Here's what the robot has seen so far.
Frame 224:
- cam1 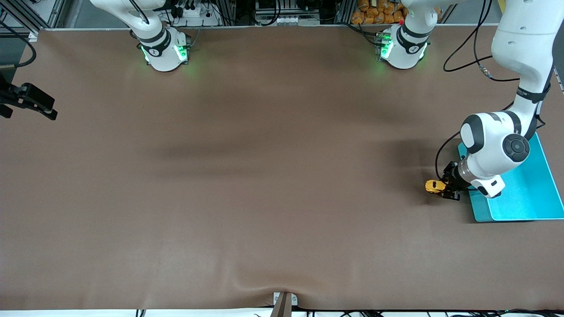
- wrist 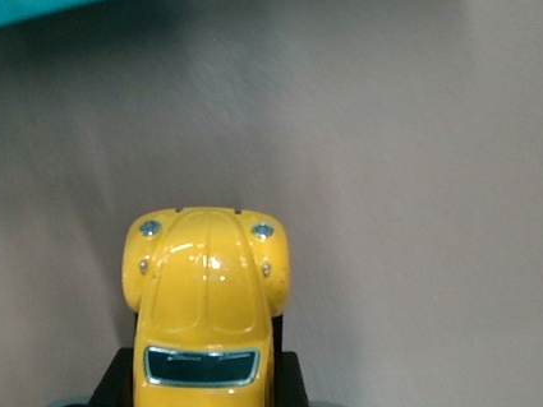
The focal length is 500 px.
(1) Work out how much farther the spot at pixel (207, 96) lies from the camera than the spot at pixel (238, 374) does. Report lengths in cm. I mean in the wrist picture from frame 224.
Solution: 5
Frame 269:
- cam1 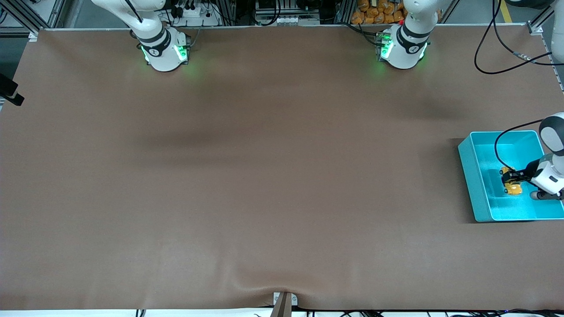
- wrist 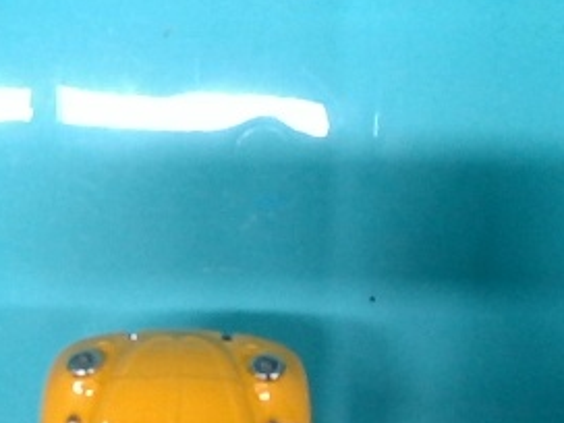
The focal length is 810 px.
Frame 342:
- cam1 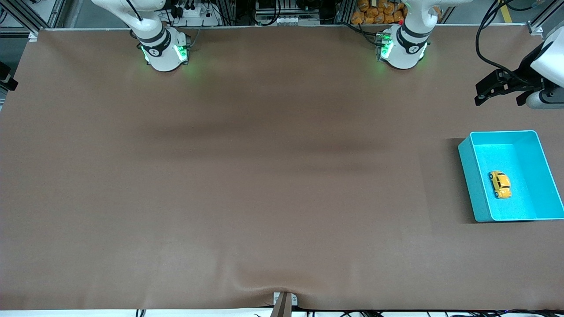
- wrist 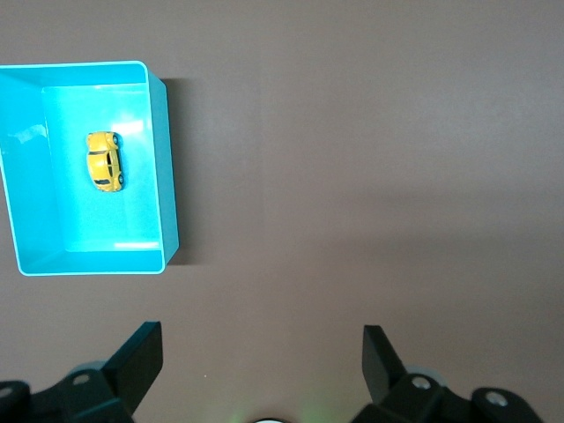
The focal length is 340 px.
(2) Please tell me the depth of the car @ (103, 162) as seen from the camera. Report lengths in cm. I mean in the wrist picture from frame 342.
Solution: 57
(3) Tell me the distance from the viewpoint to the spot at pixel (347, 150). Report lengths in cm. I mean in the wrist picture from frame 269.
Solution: 19
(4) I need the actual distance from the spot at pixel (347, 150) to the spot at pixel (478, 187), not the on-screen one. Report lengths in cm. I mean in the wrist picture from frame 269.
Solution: 3
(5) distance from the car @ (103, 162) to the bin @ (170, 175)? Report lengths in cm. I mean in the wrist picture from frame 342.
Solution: 11
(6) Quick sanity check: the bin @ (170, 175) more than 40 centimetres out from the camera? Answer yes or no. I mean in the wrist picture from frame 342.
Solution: Yes.
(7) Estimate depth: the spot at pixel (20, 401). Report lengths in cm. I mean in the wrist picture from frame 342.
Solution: 10
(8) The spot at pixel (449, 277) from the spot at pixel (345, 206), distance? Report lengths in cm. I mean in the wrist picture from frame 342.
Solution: 24
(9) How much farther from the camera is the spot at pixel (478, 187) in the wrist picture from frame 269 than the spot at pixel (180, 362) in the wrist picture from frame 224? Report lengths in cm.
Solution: 6
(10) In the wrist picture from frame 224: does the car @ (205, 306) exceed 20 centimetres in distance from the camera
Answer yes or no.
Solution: No.
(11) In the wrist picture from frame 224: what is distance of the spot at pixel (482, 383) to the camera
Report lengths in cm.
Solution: 21
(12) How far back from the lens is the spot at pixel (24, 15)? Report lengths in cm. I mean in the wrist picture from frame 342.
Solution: 57
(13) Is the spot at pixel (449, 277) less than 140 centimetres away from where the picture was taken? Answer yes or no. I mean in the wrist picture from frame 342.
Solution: Yes.
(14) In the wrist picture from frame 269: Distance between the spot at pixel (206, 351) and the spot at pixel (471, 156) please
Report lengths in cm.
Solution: 8
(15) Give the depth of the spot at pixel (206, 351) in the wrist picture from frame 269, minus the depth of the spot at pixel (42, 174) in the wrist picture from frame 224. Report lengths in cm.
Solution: -3
